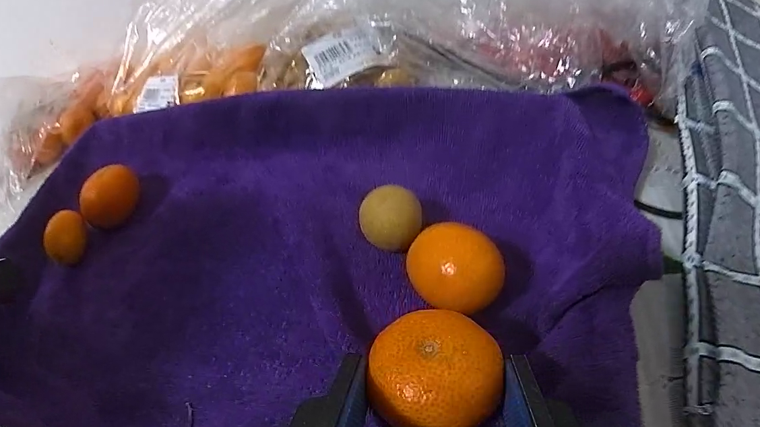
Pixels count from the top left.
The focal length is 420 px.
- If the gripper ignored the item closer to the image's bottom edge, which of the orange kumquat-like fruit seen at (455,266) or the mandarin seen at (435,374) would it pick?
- The orange kumquat-like fruit.
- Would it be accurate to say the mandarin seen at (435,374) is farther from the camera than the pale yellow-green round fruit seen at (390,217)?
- No.
